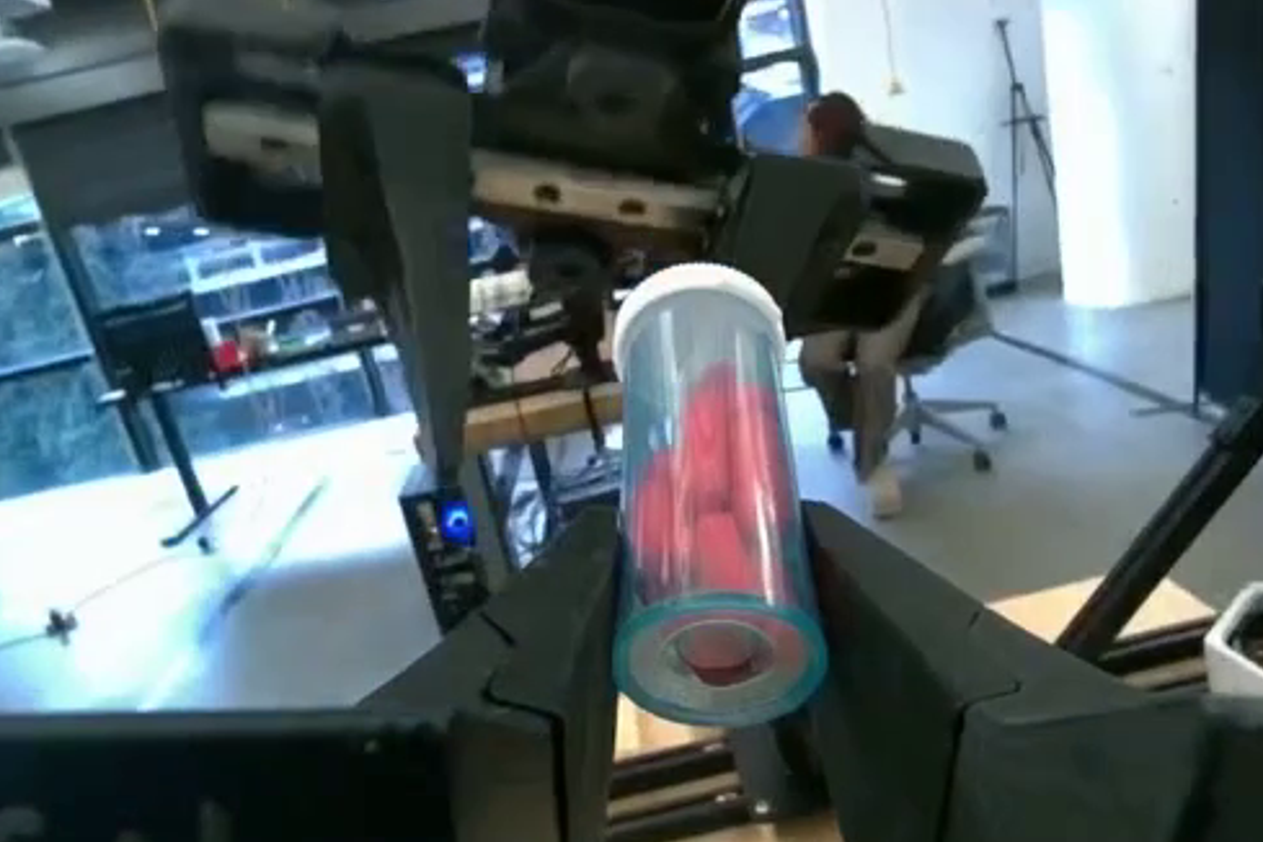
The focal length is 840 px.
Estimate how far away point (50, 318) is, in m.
4.102
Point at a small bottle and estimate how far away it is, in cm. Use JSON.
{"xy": [719, 654], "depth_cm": 8.7}
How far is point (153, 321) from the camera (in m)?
3.812
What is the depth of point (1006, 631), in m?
0.070
